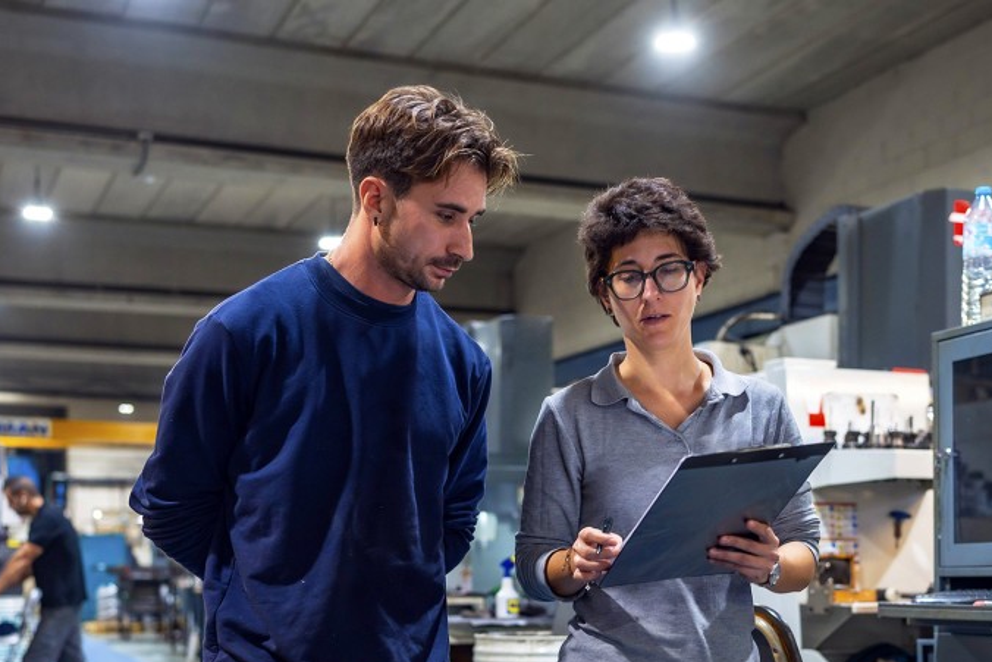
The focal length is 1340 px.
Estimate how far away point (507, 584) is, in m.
5.133
